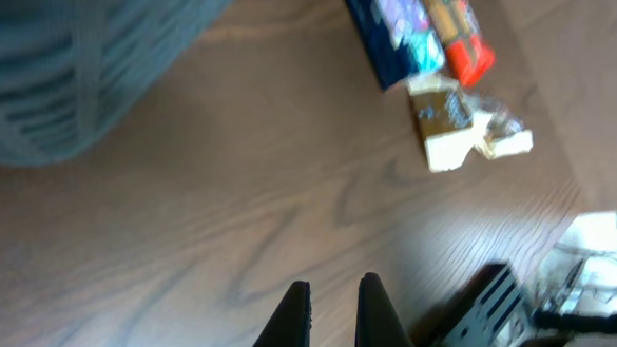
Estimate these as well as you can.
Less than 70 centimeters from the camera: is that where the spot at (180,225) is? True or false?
True
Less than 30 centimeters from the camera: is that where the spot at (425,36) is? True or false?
False
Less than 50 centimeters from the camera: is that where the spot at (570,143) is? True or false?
False
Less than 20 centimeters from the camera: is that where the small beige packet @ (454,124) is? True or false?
False
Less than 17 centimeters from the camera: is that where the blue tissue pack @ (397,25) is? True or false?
False
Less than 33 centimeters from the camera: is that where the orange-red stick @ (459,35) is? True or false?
False
